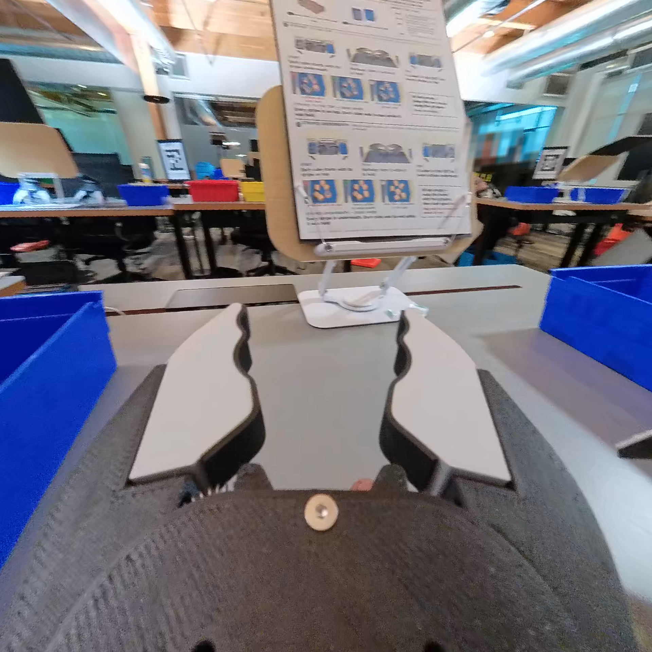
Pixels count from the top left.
From this vantage point, how far off is point <414, 115>?
Answer:
It's about 0.41m away.
Point <480, 450> is how far from the camera?
Answer:
Approximately 0.06m.
Could you estimate how far point <22, 454> is from the camera?
Answer:
0.19m, roughly.
